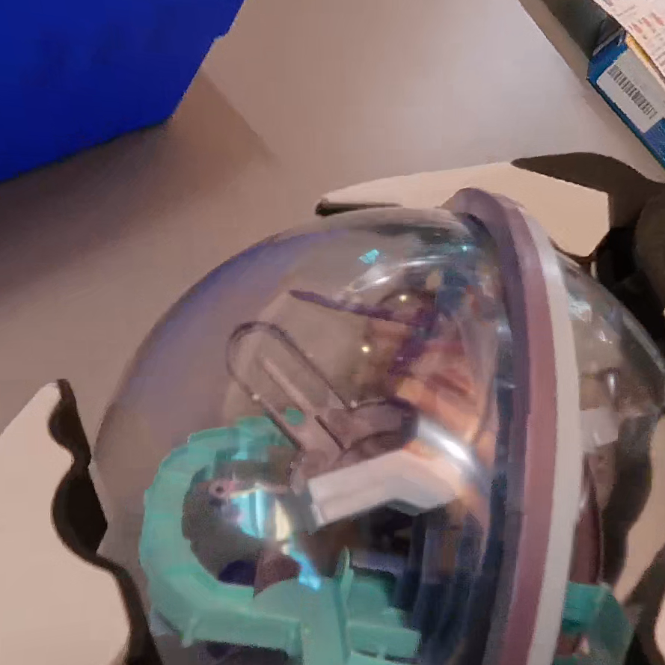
<question>Judging by depth only, is the surface at (136, 203) nearer to the viewer than the surface at (365, 583)?</question>
<answer>No.</answer>
<question>Range to the surface at (601, 634)? I need it in cm. Number only.</question>
<answer>9.5</answer>
<question>between the surface at (471, 660) and the surface at (51, 158) which is further from camera</question>
<answer>surface at (51, 158)</answer>
<question>I want to know how far the surface at (423, 422) is from the camera. I need it in cm. Number only.</question>
<answer>10.3</answer>
<question>Say the depth of the surface at (598, 274). I need it in cm. Number only.</question>
<answer>21.7</answer>
<question>how far is the surface at (136, 203) from the surface at (598, 274) in real life
I need it in cm. Number only.</question>
<answer>19.1</answer>
